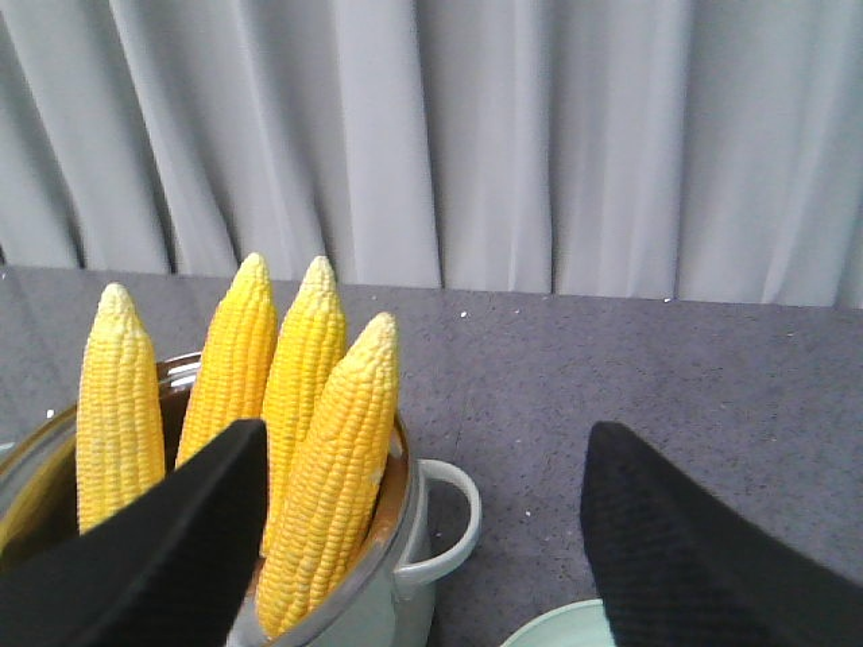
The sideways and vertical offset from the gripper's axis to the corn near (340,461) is 1.7 inches to the left and 4.9 inches down.
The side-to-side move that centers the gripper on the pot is 0.9 inches to the left.
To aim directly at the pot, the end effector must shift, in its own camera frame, down.
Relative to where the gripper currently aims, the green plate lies 3.3 inches to the right and 9.5 inches down.
